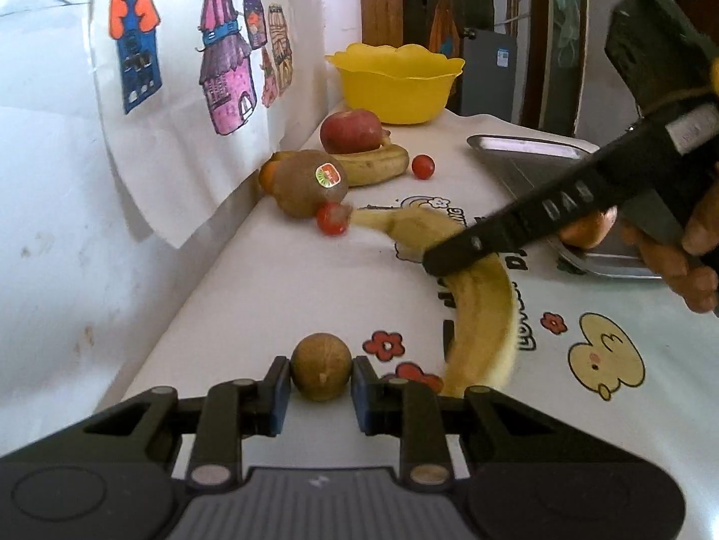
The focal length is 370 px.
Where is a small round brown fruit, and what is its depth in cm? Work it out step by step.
Pixel: (320, 367)
Endpoints: (321, 332), (321, 402)
Size in the image = 402 - 332 = 70 px
Actual size ≈ 3.0 cm
Distance = focal length · actual size / size in the image = 370 · 3.0 / 70 = 15.9 cm
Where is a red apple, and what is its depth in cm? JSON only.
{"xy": [352, 132], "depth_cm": 37.9}
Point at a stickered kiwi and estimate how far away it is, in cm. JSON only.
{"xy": [306, 184], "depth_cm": 27.4}
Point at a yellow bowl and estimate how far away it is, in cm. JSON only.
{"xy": [394, 83], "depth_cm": 46.2}
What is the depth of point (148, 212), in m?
0.17
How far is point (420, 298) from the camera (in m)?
0.22
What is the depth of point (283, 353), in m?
0.19
